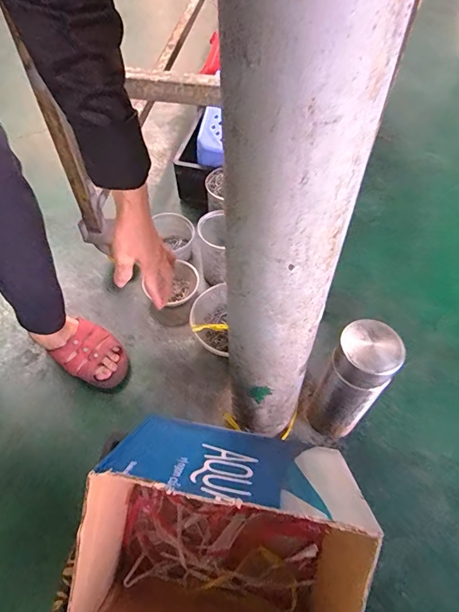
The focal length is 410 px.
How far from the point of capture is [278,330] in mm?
429

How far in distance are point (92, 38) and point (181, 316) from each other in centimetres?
53.9

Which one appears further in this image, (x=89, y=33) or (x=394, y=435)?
(x=394, y=435)

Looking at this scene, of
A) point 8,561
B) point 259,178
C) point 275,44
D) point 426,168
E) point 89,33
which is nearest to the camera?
point 275,44

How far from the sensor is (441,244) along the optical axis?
3.132 feet

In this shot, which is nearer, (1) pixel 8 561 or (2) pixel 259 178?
(2) pixel 259 178

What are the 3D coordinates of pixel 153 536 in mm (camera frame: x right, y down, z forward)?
(-103, 312, 553)

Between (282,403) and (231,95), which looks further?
(282,403)

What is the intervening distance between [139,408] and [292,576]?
350mm

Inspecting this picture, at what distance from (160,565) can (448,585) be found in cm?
41.1

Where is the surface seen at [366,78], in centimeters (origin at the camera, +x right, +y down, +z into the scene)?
(7.6, -12.6, 22.8)

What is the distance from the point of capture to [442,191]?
1080 millimetres

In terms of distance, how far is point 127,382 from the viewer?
756mm

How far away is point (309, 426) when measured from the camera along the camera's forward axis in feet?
2.353

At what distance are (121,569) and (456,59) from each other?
1.916 metres

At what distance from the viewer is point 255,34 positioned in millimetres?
215

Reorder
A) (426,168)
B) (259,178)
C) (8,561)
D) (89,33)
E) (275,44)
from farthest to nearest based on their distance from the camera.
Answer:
(426,168) → (8,561) → (89,33) → (259,178) → (275,44)

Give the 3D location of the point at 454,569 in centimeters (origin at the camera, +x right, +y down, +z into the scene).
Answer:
(32.9, 38.5, 59.9)

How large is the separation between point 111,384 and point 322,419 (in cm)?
37.8

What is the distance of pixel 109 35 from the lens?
356 millimetres

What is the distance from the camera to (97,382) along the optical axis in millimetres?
745

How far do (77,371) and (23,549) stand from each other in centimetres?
28.2

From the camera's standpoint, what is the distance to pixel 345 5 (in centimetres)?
19.4
